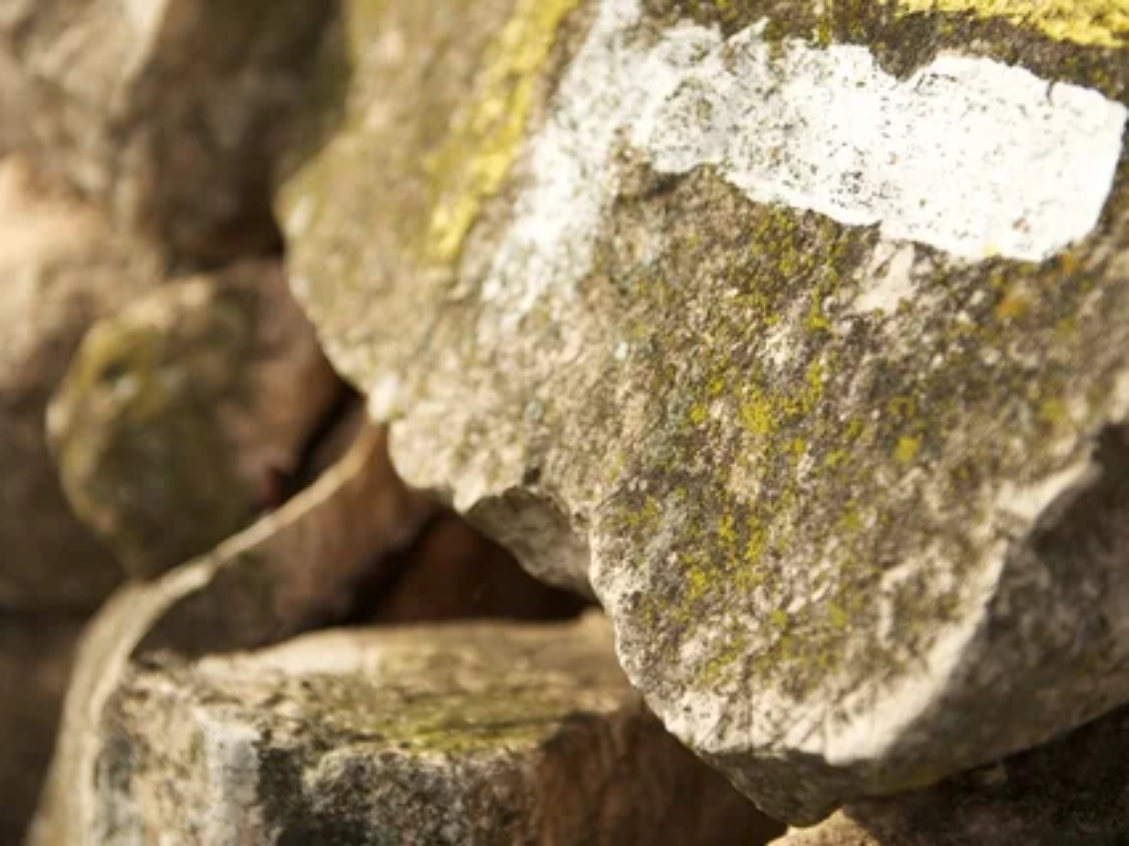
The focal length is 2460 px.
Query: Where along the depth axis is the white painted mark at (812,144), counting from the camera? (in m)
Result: The camera is 0.560 m from the white painted mark at (812,144).
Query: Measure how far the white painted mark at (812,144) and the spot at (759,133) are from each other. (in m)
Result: My estimate is 0.018 m.
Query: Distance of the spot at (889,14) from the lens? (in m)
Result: I'd say 0.558 m.
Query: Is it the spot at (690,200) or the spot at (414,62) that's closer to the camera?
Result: Pretty sure it's the spot at (690,200).
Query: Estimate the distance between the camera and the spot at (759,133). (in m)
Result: That's 0.574 m.
